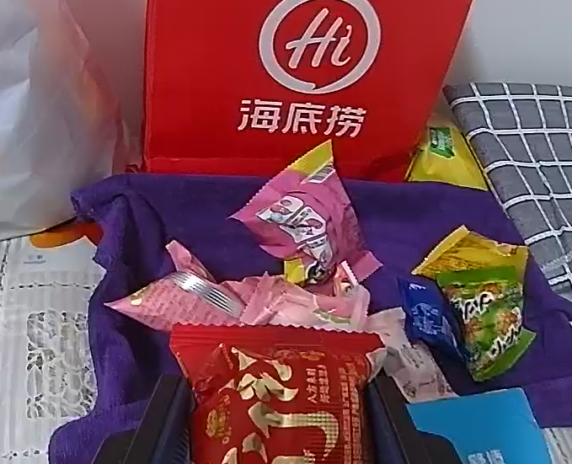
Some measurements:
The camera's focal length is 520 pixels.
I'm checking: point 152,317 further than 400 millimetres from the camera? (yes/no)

no

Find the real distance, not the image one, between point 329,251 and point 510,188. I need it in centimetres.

21.4 centimetres

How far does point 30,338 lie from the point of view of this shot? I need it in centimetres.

29.6 centimetres

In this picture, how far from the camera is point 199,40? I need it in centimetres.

31.5 centimetres

